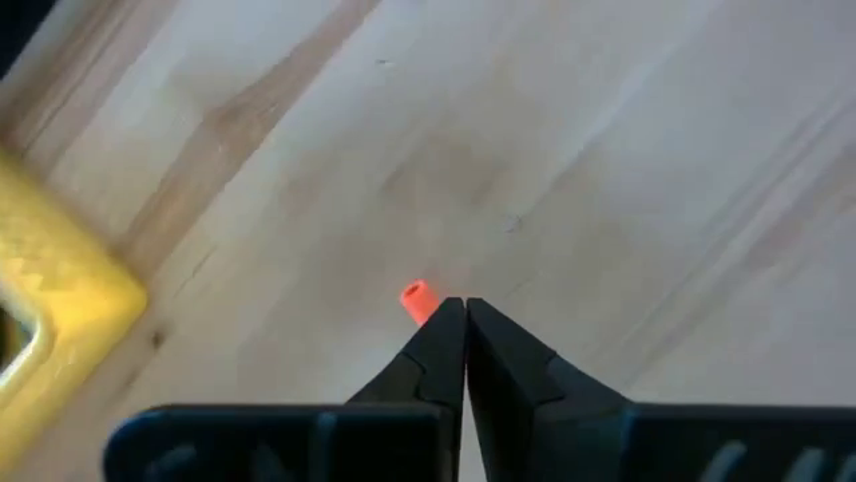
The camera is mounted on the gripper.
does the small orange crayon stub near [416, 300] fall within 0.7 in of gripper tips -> nope
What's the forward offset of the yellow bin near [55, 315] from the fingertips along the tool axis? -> 30 mm
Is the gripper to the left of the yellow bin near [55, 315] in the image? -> nope
